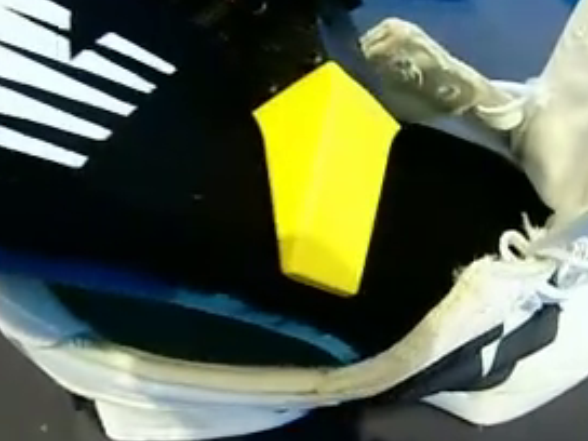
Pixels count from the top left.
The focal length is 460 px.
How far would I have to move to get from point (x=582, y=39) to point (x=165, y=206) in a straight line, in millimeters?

116mm

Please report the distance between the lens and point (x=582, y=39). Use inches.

4.0in

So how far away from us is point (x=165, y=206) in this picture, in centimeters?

6.3cm

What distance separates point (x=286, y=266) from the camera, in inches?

3.0in

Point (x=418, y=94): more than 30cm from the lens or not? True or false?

False

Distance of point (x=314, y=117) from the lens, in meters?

0.081m

